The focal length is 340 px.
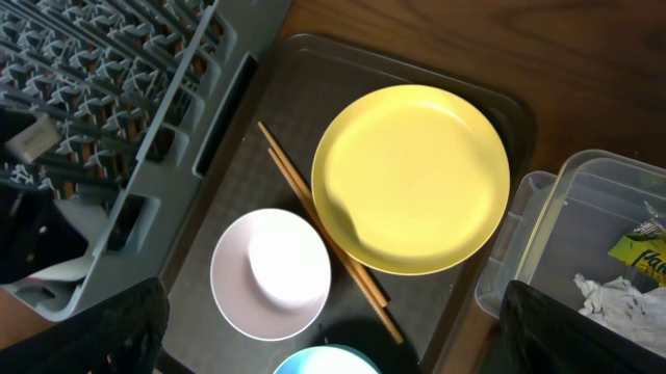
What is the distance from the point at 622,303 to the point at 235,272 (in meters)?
0.346

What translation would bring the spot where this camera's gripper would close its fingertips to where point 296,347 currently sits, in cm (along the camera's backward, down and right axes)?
(-24.7, 13.0, -3.4)

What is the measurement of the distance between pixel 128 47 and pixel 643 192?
547 millimetres

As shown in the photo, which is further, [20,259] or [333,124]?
[333,124]

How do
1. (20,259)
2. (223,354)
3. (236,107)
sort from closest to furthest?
(20,259)
(223,354)
(236,107)

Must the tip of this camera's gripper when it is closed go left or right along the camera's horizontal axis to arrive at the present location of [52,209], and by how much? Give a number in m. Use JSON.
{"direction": "left", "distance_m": 0.214}

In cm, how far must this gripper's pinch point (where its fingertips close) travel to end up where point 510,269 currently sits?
25.4

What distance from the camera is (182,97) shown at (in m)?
0.323

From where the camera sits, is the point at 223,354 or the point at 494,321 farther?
the point at 223,354

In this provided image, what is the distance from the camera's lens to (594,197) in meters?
0.275

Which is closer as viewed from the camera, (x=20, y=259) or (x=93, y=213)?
(x=20, y=259)

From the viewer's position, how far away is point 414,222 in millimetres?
334

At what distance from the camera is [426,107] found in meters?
0.347

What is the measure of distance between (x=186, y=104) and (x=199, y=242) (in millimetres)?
156

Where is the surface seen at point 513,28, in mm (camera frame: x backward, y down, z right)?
(-346, -163, 190)

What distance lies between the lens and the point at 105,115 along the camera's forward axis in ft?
1.412

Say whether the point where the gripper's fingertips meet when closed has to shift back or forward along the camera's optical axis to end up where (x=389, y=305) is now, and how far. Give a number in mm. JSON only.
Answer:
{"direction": "forward", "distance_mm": 233}

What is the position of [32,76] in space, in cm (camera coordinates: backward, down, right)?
(-45.9, -15.0, -40.7)

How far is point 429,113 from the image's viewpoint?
1.137ft

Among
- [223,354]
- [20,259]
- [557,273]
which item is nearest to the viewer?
[20,259]

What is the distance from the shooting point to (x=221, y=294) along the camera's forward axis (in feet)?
1.114

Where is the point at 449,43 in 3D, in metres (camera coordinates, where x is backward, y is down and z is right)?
(-0.359, -0.153, 0.127)

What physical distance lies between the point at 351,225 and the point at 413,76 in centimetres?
17.3

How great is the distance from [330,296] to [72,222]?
241mm

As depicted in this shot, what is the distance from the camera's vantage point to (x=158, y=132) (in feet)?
1.014

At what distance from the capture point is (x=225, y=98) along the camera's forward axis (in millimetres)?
374
